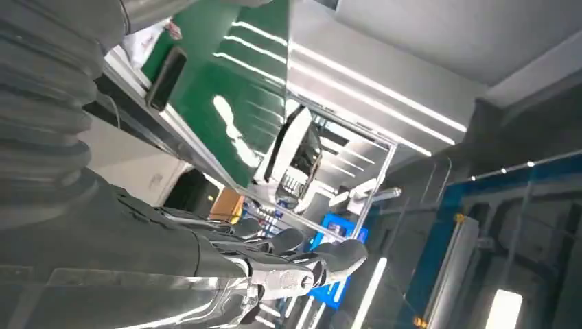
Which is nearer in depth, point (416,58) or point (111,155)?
Point (111,155).
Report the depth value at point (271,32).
4.1 feet.
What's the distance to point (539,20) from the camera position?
9.2 feet.
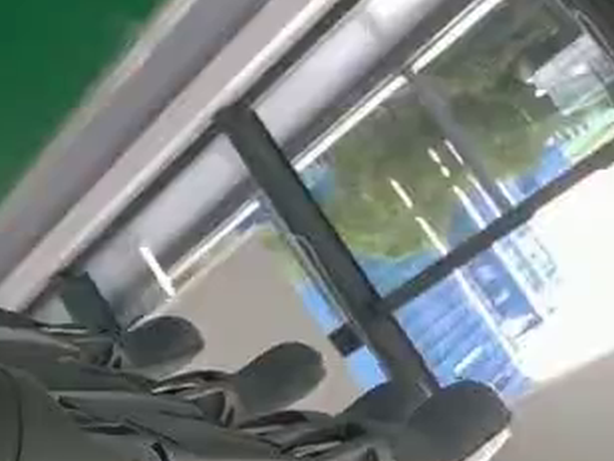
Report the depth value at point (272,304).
10.9 feet.
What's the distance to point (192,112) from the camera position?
10.7 feet.
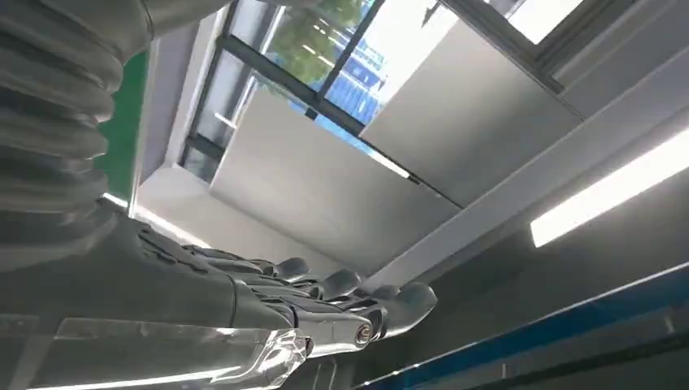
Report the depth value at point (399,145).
10.4 feet.
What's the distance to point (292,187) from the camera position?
12.2 feet.
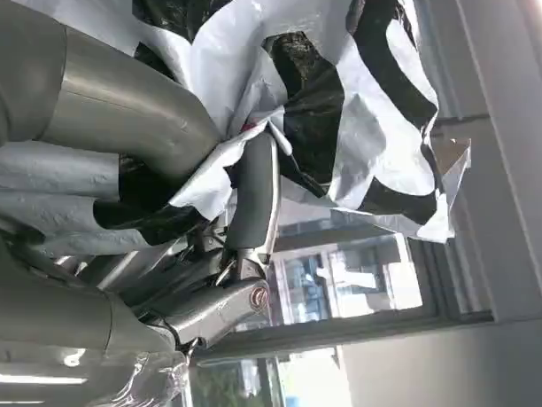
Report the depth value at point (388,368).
8.1 feet.
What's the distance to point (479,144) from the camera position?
9.3 feet.
